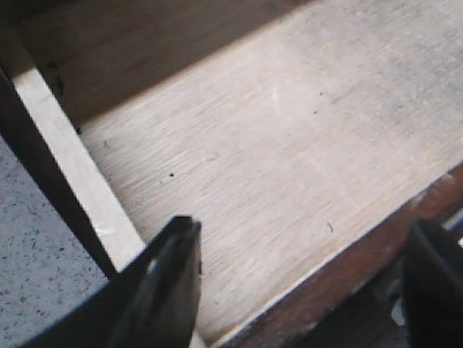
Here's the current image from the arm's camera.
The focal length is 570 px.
fingertips to the drawer located at x=305, y=78 under 0.084m? (Y/N)
=> N
